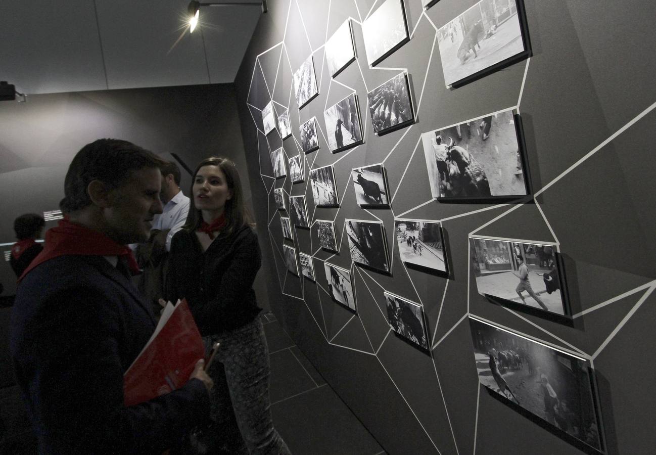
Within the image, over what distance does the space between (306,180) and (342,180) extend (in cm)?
64

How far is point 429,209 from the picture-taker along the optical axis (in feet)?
4.17

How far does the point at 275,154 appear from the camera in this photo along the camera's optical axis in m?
3.19

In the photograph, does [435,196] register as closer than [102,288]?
No

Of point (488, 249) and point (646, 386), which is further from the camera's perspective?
point (488, 249)

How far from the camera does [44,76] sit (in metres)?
3.93

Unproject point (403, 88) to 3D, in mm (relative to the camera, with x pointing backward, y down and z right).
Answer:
(-1265, -509, 277)

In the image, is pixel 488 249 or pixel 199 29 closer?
pixel 488 249

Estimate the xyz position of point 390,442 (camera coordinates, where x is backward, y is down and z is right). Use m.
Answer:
(-1.95, 1.22, 0.35)

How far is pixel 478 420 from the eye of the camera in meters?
1.24

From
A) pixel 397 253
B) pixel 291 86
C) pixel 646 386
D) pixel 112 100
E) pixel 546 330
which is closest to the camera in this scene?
pixel 646 386

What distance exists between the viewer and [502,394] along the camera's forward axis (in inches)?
42.5

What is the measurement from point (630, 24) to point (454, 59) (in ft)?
1.44

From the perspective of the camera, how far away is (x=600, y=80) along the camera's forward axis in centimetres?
71

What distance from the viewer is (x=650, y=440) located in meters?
0.75

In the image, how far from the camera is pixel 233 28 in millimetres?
4434

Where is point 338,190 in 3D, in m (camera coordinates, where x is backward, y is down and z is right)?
(-1.97, -0.21, 0.06)

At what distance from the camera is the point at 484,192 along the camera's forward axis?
1.01m

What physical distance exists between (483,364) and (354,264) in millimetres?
933

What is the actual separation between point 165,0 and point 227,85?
43.8 inches

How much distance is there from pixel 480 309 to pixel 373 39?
3.62 ft

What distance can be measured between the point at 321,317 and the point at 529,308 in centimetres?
196

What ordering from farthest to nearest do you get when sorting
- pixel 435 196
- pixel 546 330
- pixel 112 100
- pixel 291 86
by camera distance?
pixel 112 100
pixel 291 86
pixel 435 196
pixel 546 330
